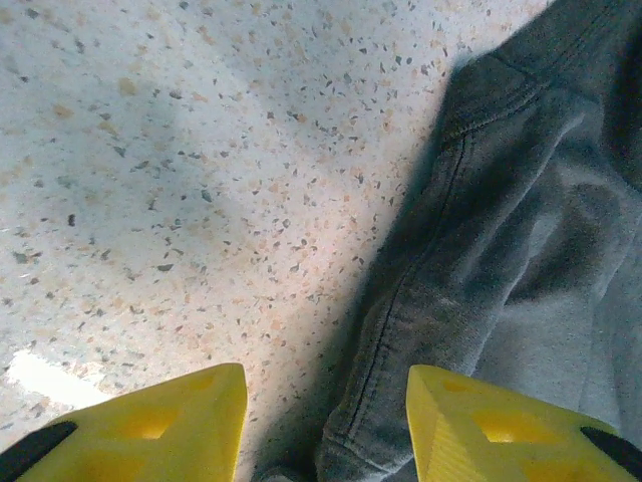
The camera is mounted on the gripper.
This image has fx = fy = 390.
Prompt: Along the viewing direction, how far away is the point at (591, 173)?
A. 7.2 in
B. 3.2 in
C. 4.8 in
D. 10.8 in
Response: A

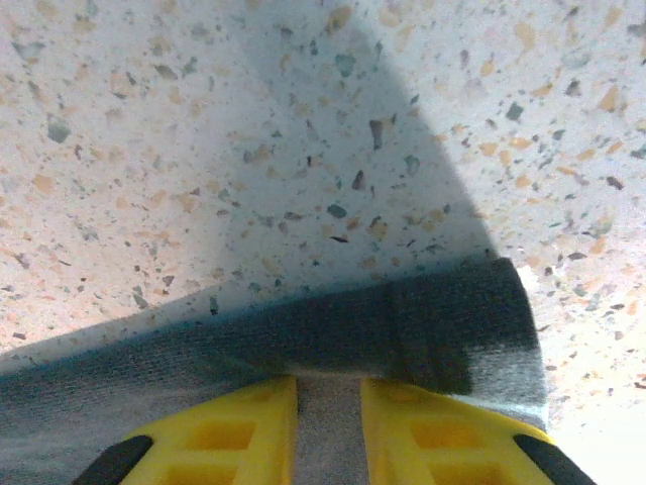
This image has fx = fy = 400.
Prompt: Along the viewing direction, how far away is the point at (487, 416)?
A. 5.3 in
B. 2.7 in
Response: B

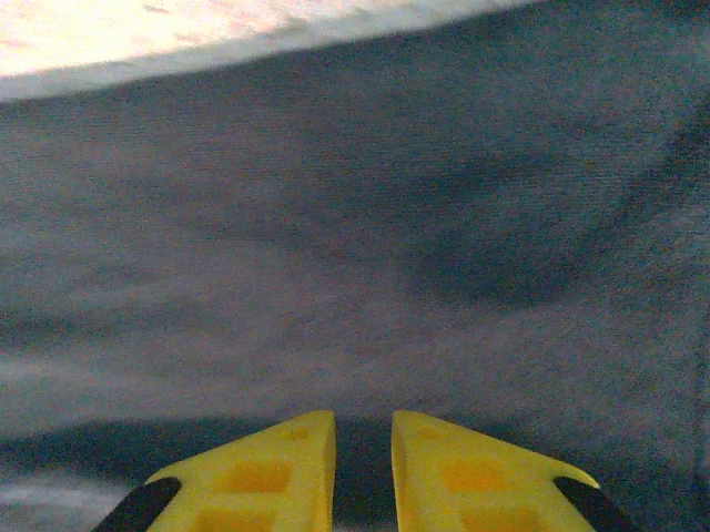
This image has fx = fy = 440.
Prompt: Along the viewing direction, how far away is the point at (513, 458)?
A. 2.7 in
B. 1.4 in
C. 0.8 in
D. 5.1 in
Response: A

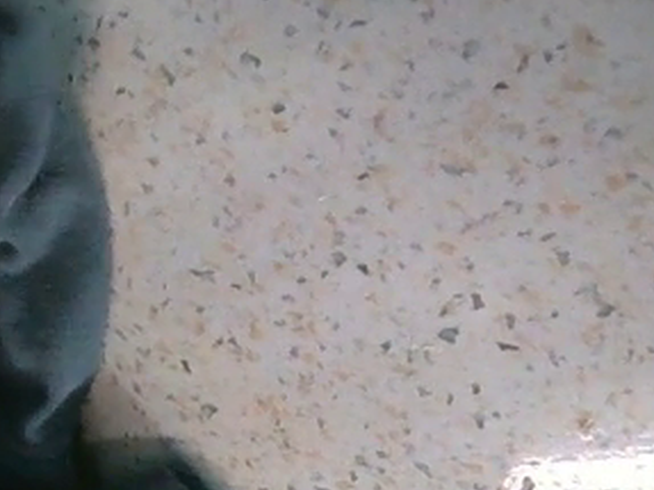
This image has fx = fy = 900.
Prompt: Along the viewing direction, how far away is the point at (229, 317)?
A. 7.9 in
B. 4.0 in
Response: A

